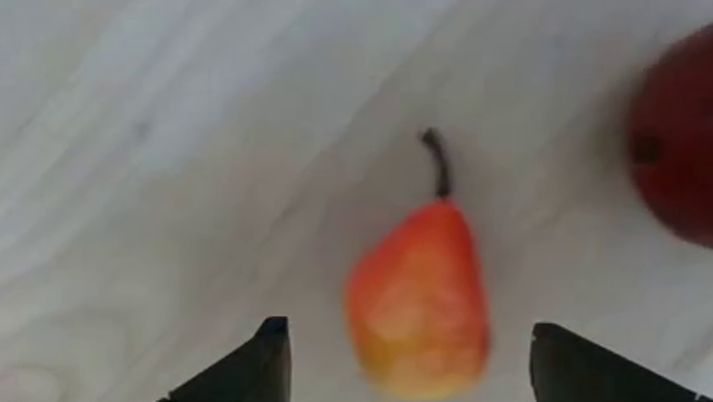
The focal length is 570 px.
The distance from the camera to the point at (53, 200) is 114 millimeters.
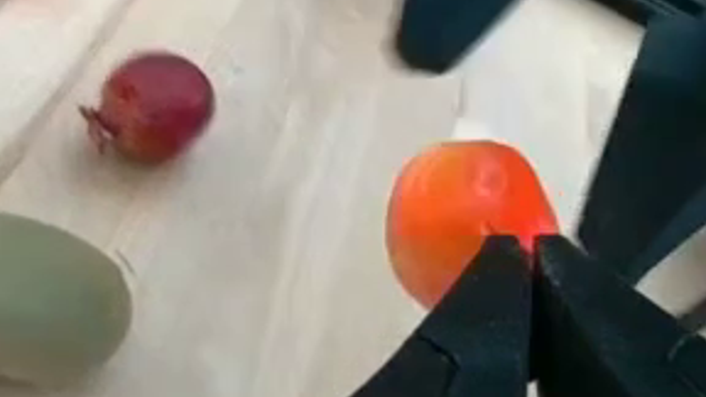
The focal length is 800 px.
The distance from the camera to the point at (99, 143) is 355 millimeters.
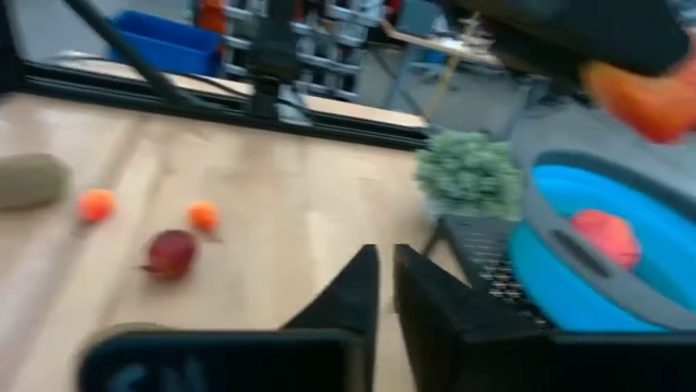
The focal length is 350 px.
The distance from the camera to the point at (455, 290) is 73 millimeters.
